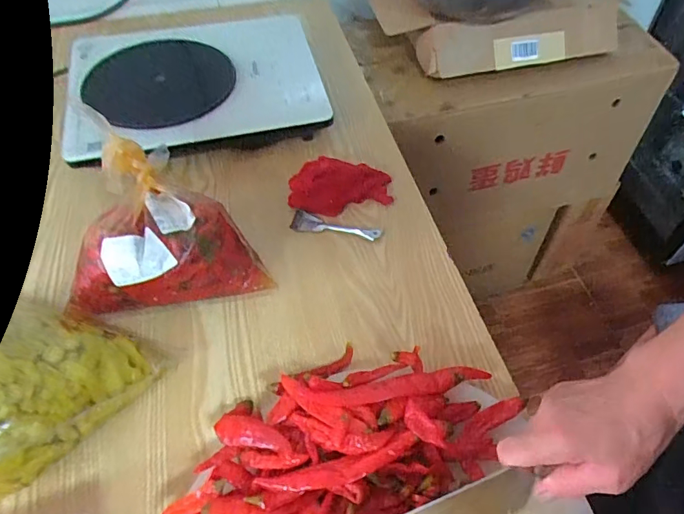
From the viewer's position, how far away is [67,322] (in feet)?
1.57

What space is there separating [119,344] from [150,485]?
5.35 inches

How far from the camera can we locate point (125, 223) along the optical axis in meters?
0.51

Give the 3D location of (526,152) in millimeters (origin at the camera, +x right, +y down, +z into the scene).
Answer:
(380, -214, 941)

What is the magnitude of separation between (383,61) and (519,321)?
0.84 m

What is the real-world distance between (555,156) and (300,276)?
0.69m

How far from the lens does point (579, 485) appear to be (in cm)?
32.0

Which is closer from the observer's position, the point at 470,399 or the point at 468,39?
the point at 470,399

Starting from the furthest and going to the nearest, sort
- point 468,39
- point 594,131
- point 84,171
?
point 594,131, point 468,39, point 84,171

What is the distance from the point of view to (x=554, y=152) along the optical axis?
3.166 ft

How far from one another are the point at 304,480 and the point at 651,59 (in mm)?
966

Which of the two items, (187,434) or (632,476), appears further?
(187,434)

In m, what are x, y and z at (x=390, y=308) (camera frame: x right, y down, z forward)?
(0.060, 0.063, 0.560)

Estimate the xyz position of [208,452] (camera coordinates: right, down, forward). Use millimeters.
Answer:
(-126, 188, 464)

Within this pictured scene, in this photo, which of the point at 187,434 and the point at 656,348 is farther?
the point at 187,434

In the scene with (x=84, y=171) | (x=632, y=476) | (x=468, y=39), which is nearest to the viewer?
(x=632, y=476)

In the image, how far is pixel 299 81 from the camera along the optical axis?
2.325ft

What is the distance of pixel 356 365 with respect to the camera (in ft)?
1.72

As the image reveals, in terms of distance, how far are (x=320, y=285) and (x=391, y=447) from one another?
0.770 feet

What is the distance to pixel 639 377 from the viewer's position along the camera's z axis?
0.32 m

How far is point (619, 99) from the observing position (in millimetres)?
893

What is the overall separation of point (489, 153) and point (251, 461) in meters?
0.74

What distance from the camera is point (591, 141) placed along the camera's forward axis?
0.97 metres
